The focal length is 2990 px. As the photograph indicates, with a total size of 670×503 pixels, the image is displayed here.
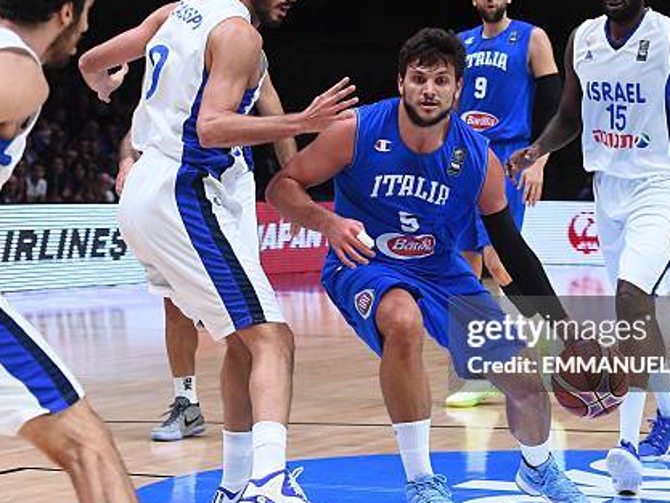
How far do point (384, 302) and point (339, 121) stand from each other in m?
0.73

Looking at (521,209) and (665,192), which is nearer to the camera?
(665,192)

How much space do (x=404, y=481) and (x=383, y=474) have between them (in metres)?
0.28

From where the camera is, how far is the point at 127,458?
41.2 feet

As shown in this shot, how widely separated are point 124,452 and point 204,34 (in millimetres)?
3345

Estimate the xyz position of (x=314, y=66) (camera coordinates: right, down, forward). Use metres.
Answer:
(-0.35, -3.13, 50.68)

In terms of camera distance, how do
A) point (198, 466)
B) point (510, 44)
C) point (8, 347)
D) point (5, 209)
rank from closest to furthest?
1. point (8, 347)
2. point (198, 466)
3. point (510, 44)
4. point (5, 209)

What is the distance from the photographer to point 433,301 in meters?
10.2

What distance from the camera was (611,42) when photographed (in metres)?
12.5

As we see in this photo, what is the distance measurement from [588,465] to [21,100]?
231 inches

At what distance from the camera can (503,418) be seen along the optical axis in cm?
1487

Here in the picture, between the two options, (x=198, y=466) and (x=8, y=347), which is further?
(x=198, y=466)

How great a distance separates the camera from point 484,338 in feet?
33.1

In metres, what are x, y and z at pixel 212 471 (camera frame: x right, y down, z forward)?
(-0.49, 0.88, 12.02)

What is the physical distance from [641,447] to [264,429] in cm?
318

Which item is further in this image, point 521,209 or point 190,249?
point 521,209

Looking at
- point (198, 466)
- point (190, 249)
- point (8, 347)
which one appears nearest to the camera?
point (8, 347)

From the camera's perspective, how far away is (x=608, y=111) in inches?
495

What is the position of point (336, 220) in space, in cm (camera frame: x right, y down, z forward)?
(1, -10, 958)

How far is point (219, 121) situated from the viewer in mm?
9454

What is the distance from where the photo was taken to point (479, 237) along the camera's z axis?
15.5m

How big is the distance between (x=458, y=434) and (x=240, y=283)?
424cm

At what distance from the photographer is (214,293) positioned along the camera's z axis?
981cm
